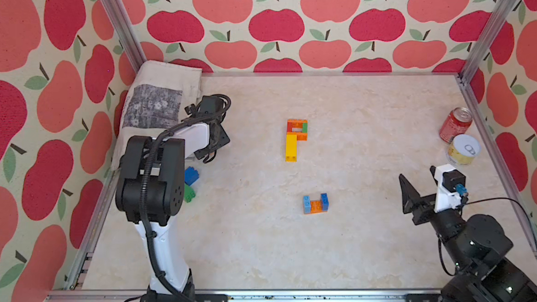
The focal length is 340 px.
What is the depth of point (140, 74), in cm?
115.0
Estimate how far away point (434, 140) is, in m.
1.059
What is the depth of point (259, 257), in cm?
83.1
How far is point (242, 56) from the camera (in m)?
1.226
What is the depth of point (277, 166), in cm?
99.9
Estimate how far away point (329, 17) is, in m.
1.111
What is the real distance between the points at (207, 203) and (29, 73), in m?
0.518
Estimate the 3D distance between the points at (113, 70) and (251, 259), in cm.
72.7
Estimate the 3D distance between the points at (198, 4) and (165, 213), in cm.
72.7
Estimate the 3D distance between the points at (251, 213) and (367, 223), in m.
0.312
